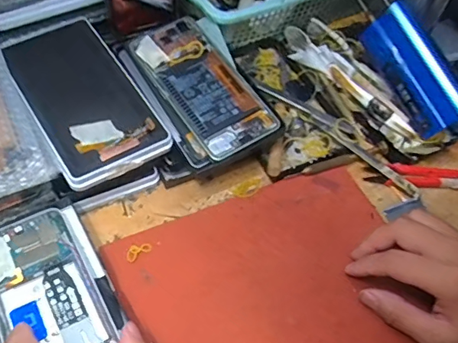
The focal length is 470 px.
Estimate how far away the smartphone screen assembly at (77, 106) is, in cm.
43.8
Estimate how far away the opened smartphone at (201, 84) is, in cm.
44.4
